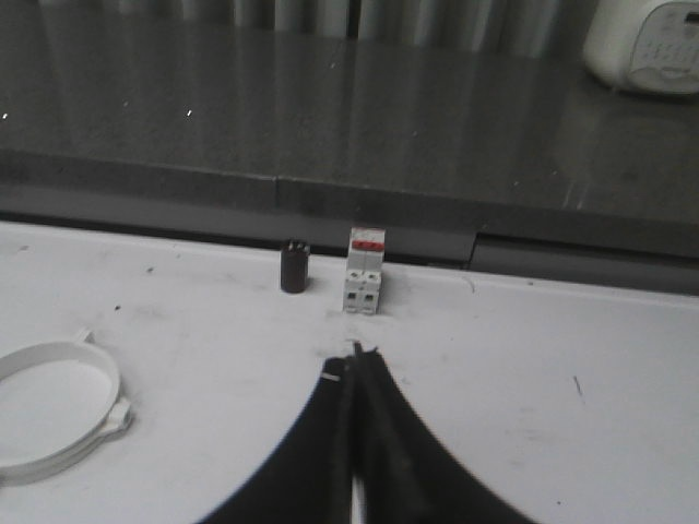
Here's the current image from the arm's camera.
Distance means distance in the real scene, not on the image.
distance from point column 507, row 37 to point column 557, row 302 is roughly 73.6 cm
Of point column 507, row 37 and point column 306, row 255, the camera is closer to point column 306, row 255.
The camera's distance to point column 72, row 436 comes out to 41.0 cm.
Of point column 622, row 175 and point column 450, row 416, the shallower in depth is point column 450, row 416.
A string stretched from point column 450, row 416 to point column 622, row 175 would measure 38.9 cm.
The camera's distance to point column 557, row 302 comes out to 59.2 cm.
A string stretched from point column 306, row 255 to point column 72, row 436 would measure 25.6 cm.
